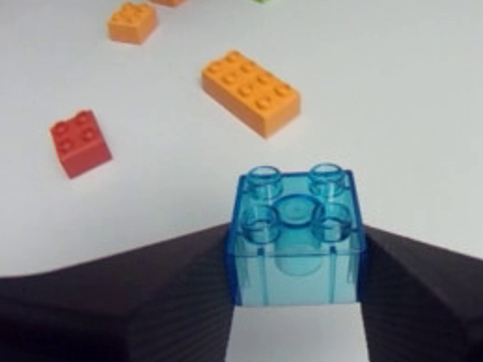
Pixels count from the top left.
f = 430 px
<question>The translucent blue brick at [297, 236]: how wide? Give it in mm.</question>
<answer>About 32 millimetres.</answer>
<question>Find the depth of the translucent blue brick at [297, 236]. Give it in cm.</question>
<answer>I'd estimate 9.4 centimetres.</answer>
